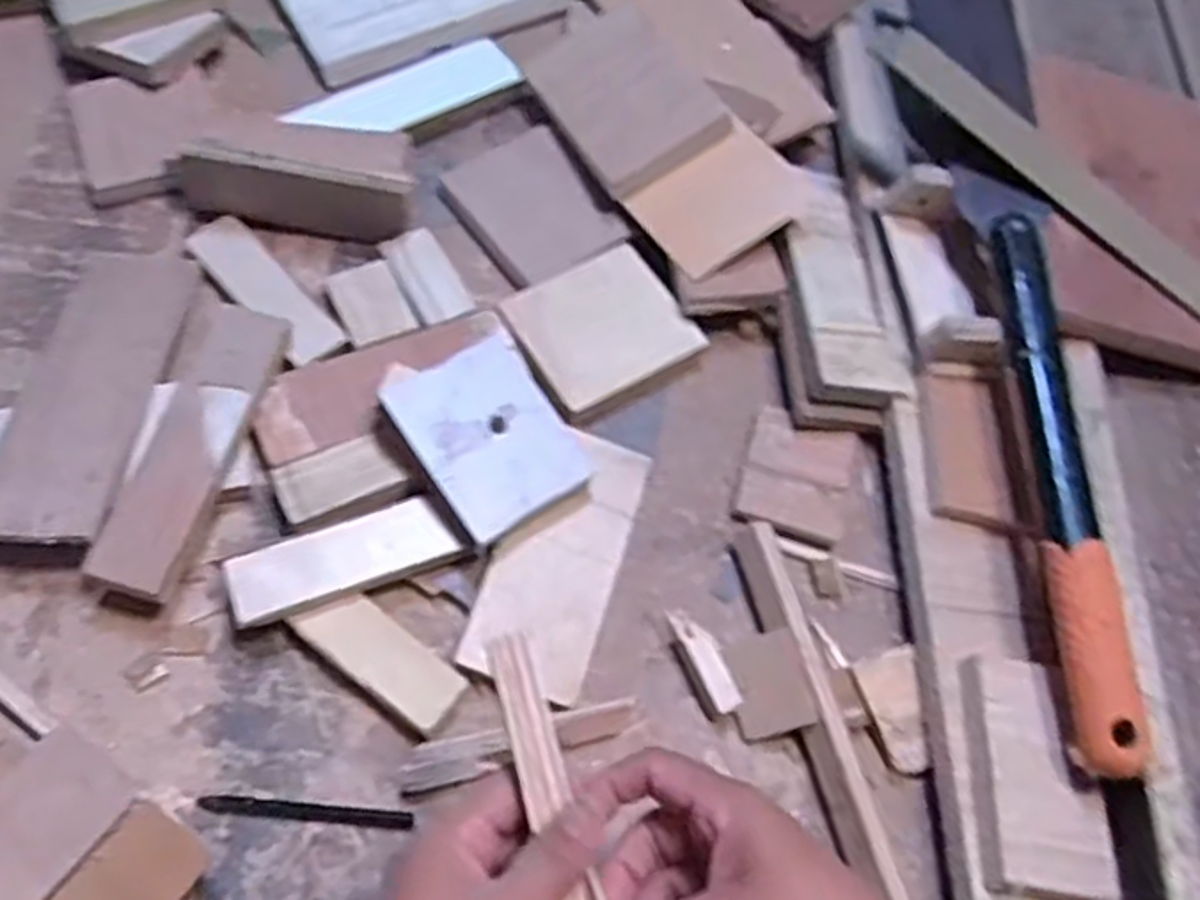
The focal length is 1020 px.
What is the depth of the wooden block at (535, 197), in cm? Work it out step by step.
Edge pixels: (485, 151), (577, 264)
True size parallel to the image plane ≈ 9.8 cm
Size in pixels = √((577 - 485)² + (264 - 151)²) = 146 px
Depth = focal length · true size / size in pixels = 1020 · 9.8 / 146 = 68.5 cm
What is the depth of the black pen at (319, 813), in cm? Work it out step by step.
Edge pixels: (195, 800), (415, 822)
True size parallel to the image plane ≈ 10.9 cm
Size in pixels = √((415 - 195)² + (822 - 800)²) = 221 px
Depth = focal length · true size / size in pixels = 1020 · 10.9 / 221 = 50.3 cm
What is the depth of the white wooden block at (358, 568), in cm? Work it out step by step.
Edge pixels: (228, 597), (447, 525)
True size parallel to the image plane ≈ 12.3 cm
Size in pixels = √((447 - 228)² + (597 - 525)²) = 231 px
Depth = focal length · true size / size in pixels = 1020 · 12.3 / 231 = 54.3 cm
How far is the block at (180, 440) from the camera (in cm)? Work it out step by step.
Edge pixels: (251, 310), (122, 598)
True size parallel to the image plane ≈ 17.7 cm
Size in pixels = √((251 - 122)² + (598 - 310)²) = 316 px
Depth = focal length · true size / size in pixels = 1020 · 17.7 / 316 = 57.1 cm
